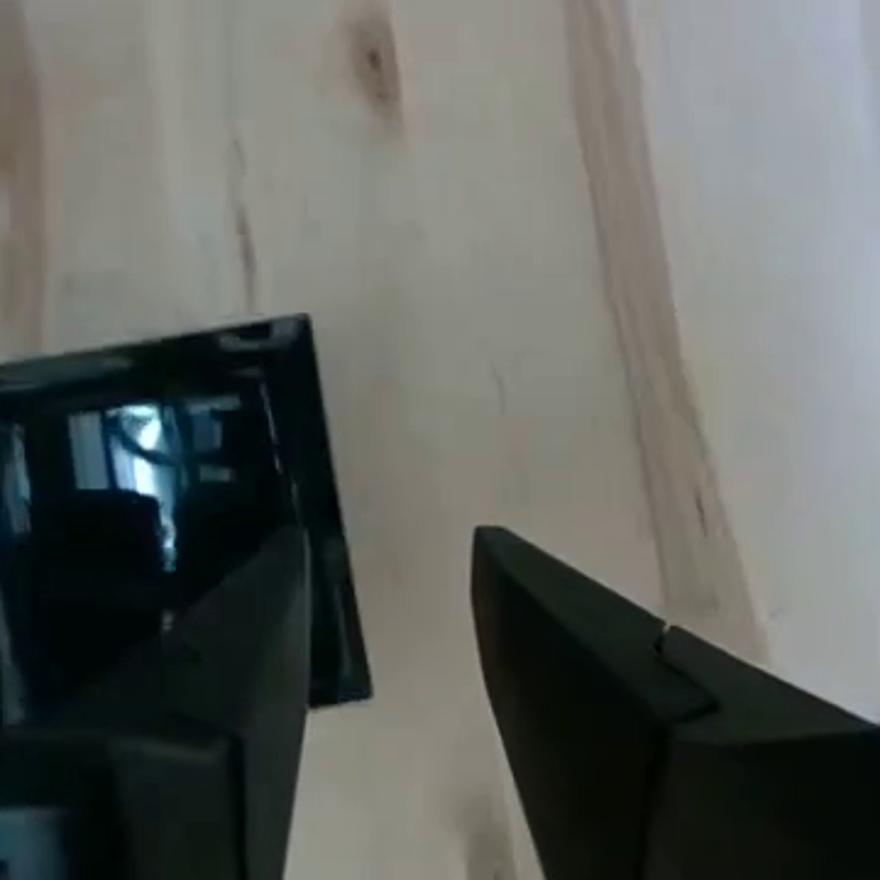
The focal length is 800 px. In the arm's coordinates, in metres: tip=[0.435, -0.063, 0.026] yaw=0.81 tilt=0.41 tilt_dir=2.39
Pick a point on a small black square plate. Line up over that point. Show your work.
Small black square plate: pixel (133, 455)
Spot straight below the gripper: (393, 547)
Error right in the picture ≈ -0.043 m
Error up in the picture ≈ 0.016 m
Picture right, in the arm's axes = (cos(yaw), sin(yaw)) = (cos(0.81), sin(0.81)) = (0.689, 0.724)
Picture up, in the arm's axes = (-sin(yaw), cos(yaw)) = (-0.724, 0.689)
Move = error right * picture right + error up * picture up = -0.043 * (0.689, 0.724) + 0.016 * (-0.724, 0.689) = (-0.041, -0.020) m
Goal = tip + move = (0.435, -0.063) + (-0.041, -0.020) = (0.394, -0.083) m
Length of the move = sqrt((-0.041)^2 + (-0.020)^2) = 0.046 m
Lined up before the move (within 0.02 m)? 0.046 >= 0.02, so no
